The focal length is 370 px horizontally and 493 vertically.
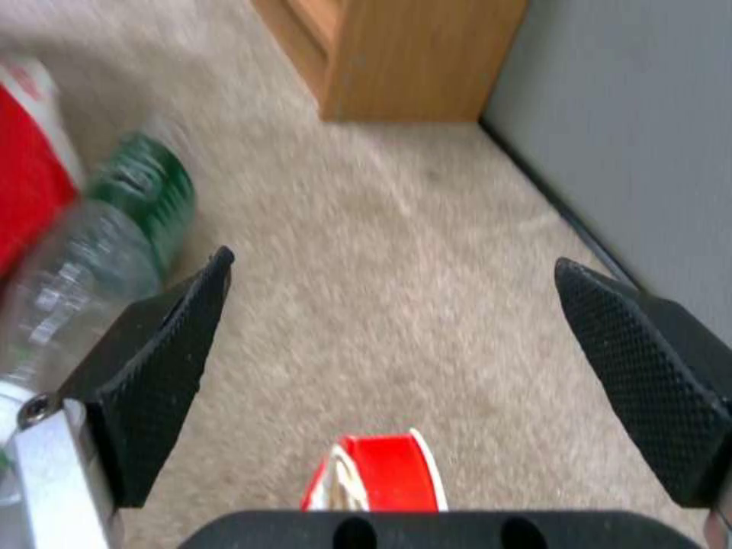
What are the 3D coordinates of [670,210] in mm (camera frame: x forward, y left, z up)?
(441, -365, 57)

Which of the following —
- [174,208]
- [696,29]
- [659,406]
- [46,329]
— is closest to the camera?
[659,406]

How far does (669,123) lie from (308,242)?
1.428 ft

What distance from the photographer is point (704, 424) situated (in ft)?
0.228

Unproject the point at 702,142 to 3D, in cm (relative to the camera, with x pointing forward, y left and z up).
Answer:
(41.2, -37.6, 11.1)

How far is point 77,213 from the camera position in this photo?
0.698 feet

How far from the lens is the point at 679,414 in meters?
0.075

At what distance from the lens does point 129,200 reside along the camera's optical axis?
0.229 m

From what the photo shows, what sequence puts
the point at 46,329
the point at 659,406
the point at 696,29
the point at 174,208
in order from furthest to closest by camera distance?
the point at 696,29 > the point at 174,208 > the point at 46,329 > the point at 659,406

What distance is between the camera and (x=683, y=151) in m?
0.426

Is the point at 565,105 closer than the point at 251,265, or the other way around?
the point at 251,265

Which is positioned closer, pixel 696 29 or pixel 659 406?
pixel 659 406

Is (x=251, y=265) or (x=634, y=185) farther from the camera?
(x=634, y=185)

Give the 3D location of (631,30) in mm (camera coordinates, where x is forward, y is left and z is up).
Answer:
(455, -328, 227)

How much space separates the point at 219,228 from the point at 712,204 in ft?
1.713

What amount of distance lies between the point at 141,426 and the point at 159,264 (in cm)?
18.4

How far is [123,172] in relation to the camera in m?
0.236

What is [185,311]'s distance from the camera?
0.307 ft

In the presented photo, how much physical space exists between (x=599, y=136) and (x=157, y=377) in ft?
1.875

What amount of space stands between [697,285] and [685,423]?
0.479 m

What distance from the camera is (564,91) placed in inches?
20.84

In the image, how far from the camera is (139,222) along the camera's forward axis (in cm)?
22.8
